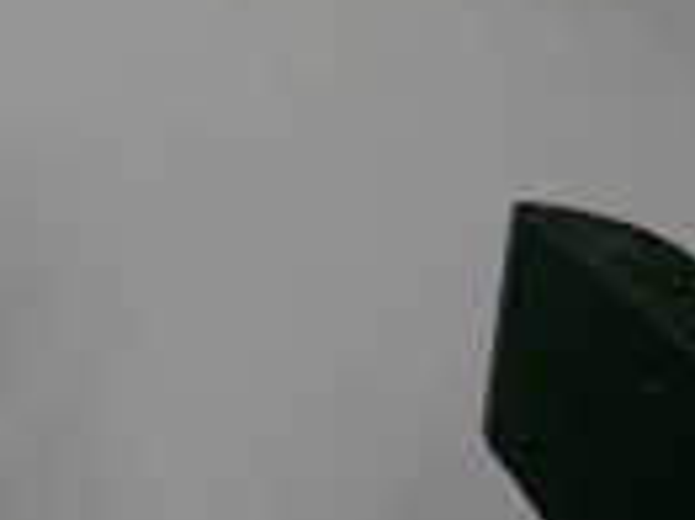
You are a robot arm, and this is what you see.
[request] Which lies at a shorter distance from the camera: the spot at (177, 50) or the spot at (167, 437)? Reply in plain English.
[reply] It looks like the spot at (167, 437) is nearer.
[request] What is the distance between the camera and the spot at (198, 236), in cm? Reply in plain English.
[reply] 19.9 centimeters, roughly.
[request] For the spot at (114, 7) and the spot at (204, 421), which is farther from the camera? Reply in plain English.
[reply] The spot at (114, 7), it's more distant.
